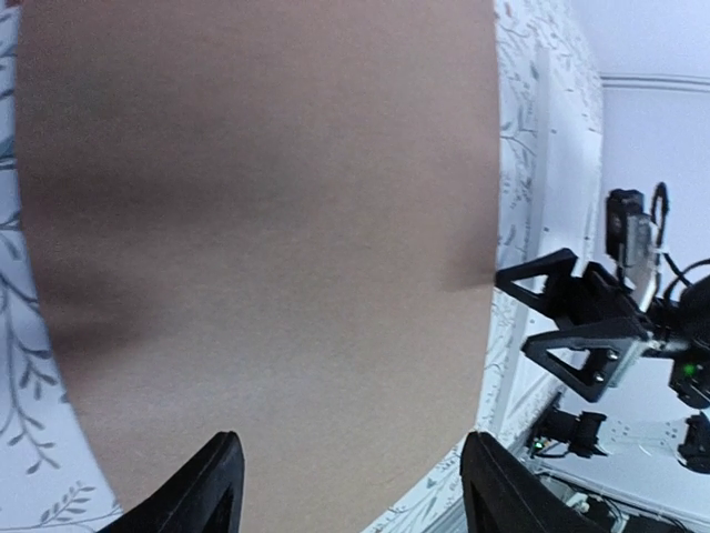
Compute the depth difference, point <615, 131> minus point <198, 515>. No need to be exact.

Roughly 66 centimetres farther from the camera.

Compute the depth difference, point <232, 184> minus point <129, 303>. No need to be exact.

Roughly 2 centimetres farther from the camera.

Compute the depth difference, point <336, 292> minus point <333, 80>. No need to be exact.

Roughly 2 centimetres farther from the camera.

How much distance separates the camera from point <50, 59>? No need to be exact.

Looks like 8 centimetres.

